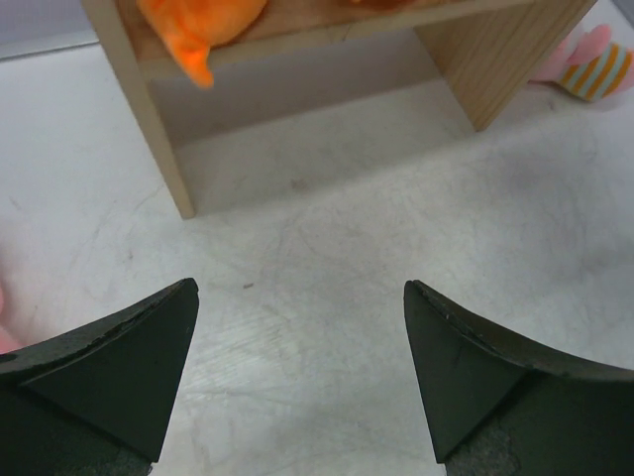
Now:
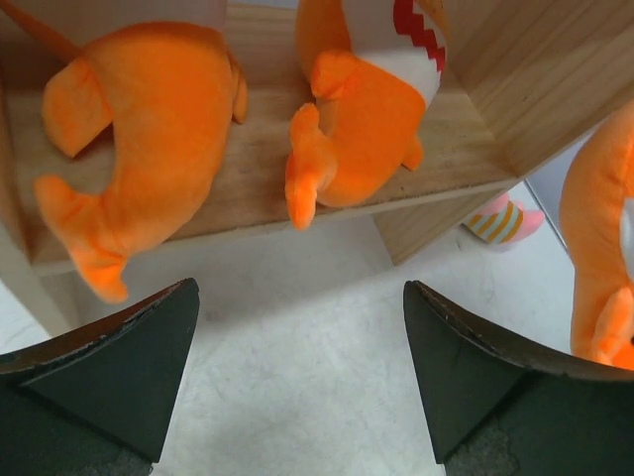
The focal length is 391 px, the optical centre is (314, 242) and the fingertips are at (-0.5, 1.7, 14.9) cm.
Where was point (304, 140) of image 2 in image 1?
out of view
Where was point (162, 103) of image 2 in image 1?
out of view
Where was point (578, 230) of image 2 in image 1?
out of view
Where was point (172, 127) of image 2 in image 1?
out of view
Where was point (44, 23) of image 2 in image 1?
out of view
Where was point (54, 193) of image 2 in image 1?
out of view
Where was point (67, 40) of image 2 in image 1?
out of view
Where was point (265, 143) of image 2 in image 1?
out of view
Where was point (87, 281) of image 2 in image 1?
[179, 61]
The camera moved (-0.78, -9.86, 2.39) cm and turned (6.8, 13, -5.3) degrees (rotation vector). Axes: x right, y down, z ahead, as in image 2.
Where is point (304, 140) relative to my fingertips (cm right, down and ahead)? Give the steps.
Match in image 1: out of view, so can't triangulate
Depth by eye ≈ 19.2 cm
Right of the camera = (x − centre x) × depth / focal length = (304 − 314) × 19.2 / 391 = -0.5 cm
Down from the camera = (y − centre y) × depth / focal length = (140 − 242) × 19.2 / 391 = -5.0 cm
Offset = (right, down, depth) − fingertips = (-0.5, -5.0, 19.2) − (-0.5, 1.7, 14.9) = (0.0, -6.7, 4.3) cm
Is that point where the fingertips would close? no
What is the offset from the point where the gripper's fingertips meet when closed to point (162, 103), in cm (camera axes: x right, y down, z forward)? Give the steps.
Match in image 1: out of view, so can't triangulate
Depth by eye ≈ 17.7 cm
Right of the camera = (x − centre x) × depth / focal length = (162 − 314) × 17.7 / 391 = -6.9 cm
Down from the camera = (y − centre y) × depth / focal length = (103 − 242) × 17.7 / 391 = -6.3 cm
Offset = (right, down, depth) − fingertips = (-6.9, -6.3, 17.7) − (-0.5, 1.7, 14.9) = (-6.4, -8.0, 2.8) cm
Is that point where the fingertips would close? no
